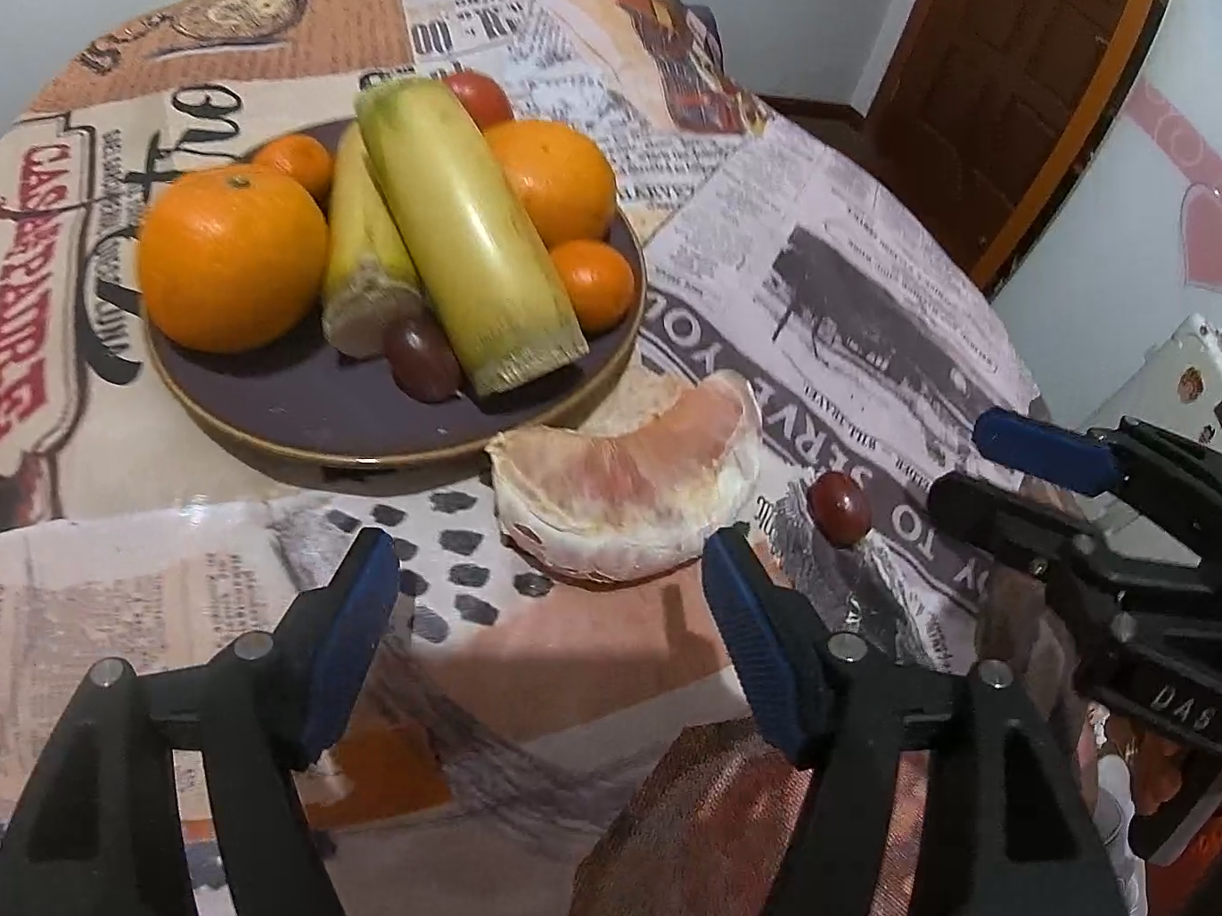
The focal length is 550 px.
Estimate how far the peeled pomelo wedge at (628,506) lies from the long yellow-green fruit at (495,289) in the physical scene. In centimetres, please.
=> 6.9 cm
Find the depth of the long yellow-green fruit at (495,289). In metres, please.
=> 0.148 m
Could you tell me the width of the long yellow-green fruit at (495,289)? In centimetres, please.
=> 3.6 cm
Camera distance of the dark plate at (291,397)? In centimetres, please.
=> 15.8 cm
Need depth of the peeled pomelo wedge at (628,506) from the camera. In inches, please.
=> 5.7 in
